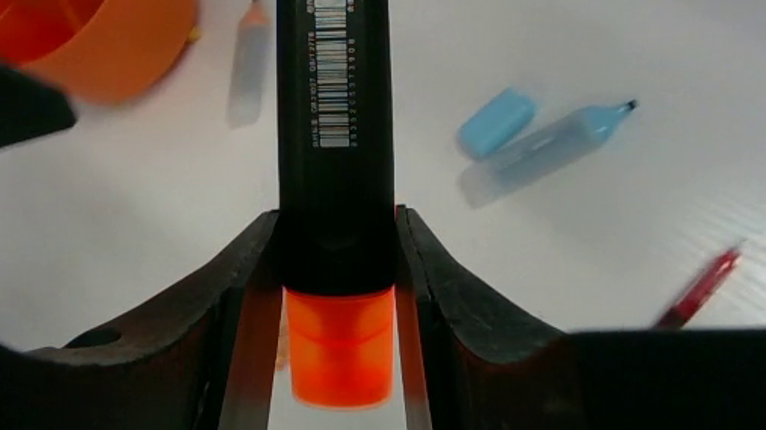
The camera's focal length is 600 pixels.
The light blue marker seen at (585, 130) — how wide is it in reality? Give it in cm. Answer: 2 centimetres
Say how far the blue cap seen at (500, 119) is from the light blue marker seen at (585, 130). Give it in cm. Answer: 5 centimetres
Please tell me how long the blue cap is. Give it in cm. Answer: 5 centimetres
